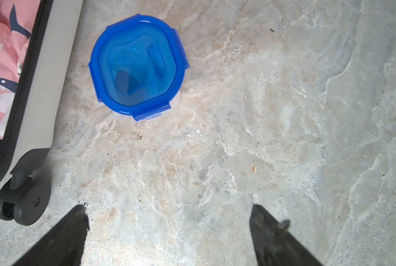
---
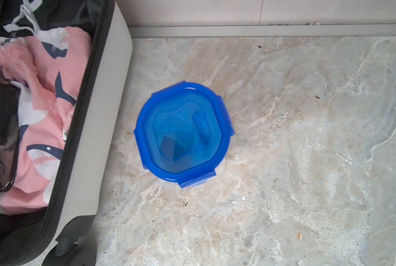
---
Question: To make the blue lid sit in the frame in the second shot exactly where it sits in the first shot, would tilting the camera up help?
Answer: no

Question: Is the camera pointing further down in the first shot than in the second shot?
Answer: yes

